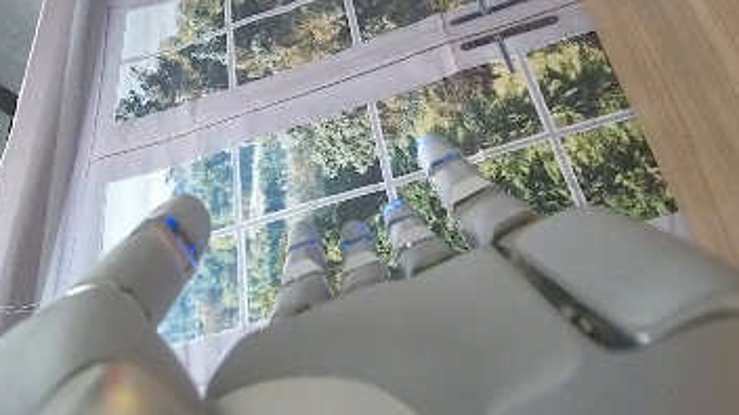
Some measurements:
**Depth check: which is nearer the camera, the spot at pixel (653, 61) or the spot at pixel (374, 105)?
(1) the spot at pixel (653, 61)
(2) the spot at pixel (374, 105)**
1

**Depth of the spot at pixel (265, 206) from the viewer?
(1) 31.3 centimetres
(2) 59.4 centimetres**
2

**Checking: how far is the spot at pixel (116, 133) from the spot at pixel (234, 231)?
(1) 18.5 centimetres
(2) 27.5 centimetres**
2

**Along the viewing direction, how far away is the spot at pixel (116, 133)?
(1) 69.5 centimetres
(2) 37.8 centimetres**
1

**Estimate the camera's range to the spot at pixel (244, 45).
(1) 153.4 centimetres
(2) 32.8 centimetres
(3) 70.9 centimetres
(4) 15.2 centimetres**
3

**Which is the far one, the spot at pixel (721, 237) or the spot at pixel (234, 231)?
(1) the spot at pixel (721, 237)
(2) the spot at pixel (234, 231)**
2

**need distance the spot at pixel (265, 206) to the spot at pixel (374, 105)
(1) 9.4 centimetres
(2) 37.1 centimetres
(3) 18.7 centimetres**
3

